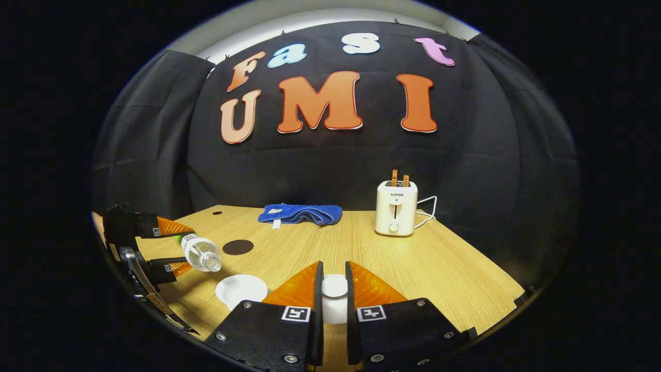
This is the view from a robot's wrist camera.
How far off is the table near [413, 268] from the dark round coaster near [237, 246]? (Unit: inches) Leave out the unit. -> 18.0
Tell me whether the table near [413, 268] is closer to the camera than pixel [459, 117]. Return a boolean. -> true
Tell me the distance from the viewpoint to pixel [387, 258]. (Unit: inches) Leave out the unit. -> 12.9
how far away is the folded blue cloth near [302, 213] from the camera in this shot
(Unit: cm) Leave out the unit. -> 59.9
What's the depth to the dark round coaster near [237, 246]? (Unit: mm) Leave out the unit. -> 392
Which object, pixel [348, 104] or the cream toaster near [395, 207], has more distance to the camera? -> pixel [348, 104]
